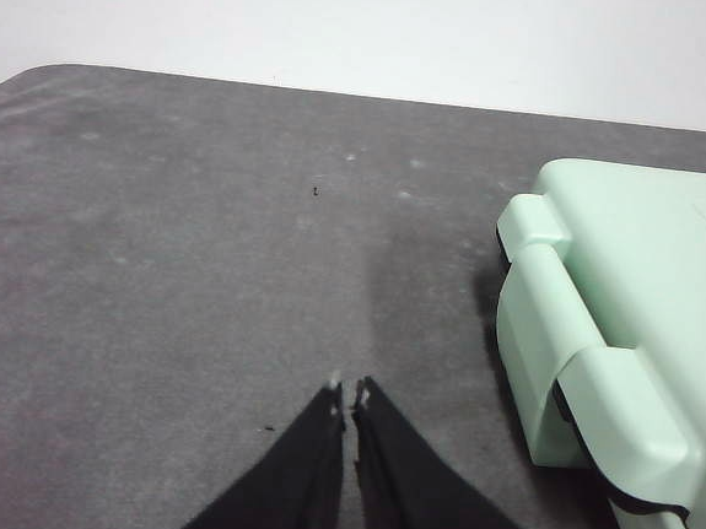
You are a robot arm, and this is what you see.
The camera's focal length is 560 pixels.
estimated depth of the surface at (54,98): 57cm.
line length the surface at (569,11) to the surface at (54,98): 57cm.
spatial distance the surface at (588,30) to the surface at (364,155): 33cm.
nearest pick (the surface at (364,155), the surface at (569,11)): The surface at (364,155).
distance between the surface at (138,278) and the surface at (37,339): 7cm.
the surface at (138,278) or the surface at (588,30) in front: The surface at (138,278).
distance from camera to the surface at (10,71): 67cm.
